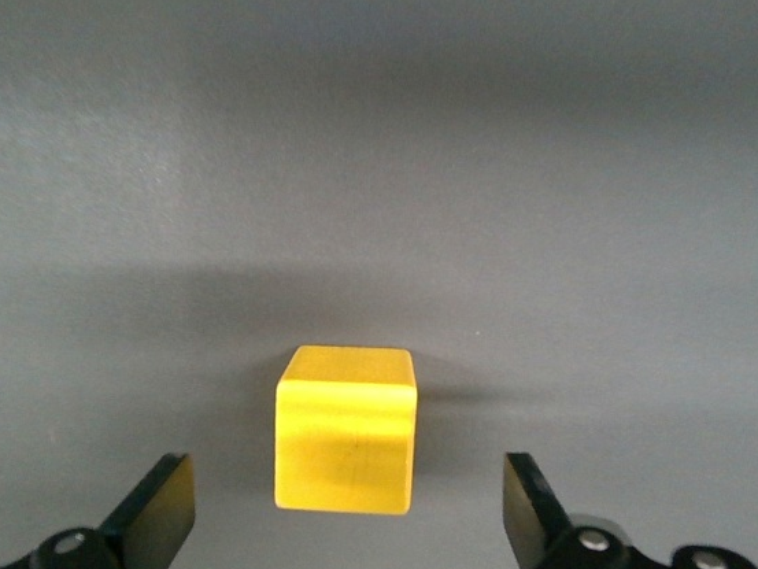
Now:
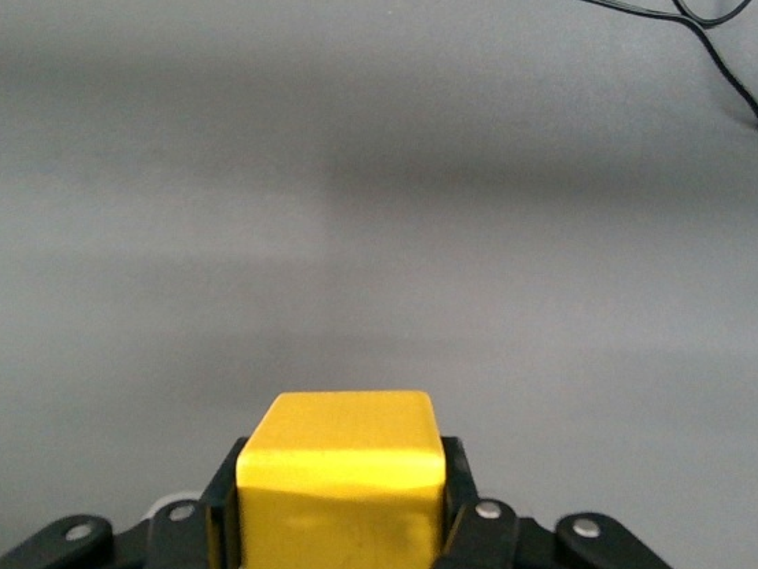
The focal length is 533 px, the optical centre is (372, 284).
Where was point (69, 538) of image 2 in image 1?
on the gripper
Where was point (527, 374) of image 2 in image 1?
[538, 420]
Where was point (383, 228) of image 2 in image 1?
[286, 170]
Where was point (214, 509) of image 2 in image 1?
on the gripper
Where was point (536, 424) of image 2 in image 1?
hidden
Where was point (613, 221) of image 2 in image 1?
[681, 154]
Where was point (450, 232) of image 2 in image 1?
[403, 176]
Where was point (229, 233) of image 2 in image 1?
[19, 184]
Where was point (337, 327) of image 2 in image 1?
[214, 345]
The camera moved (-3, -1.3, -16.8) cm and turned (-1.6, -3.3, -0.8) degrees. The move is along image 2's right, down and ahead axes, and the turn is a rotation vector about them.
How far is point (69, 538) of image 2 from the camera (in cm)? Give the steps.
In image 1: it moves with the camera, so can't triangulate
Depth by eye ~ 10.4 cm
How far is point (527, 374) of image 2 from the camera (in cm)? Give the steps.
In image 1: (538, 420)
Lens distortion: small
Corrected for the turn = (538, 420) rotated by (1.6, 3.3, 0.8) degrees = (569, 409)
Shift in x = 569 - 527 = 42 px
Pixels from centre = 569 - 372 = 197 px
Depth = (focal length * move right - pixels from centre * move ahead) / shift = (533 * (-3) - 197 * (-16.8)) / 42 = (-1599 - (-3309.6)) / 42 = 1710.6 / 42 = 40.7 cm
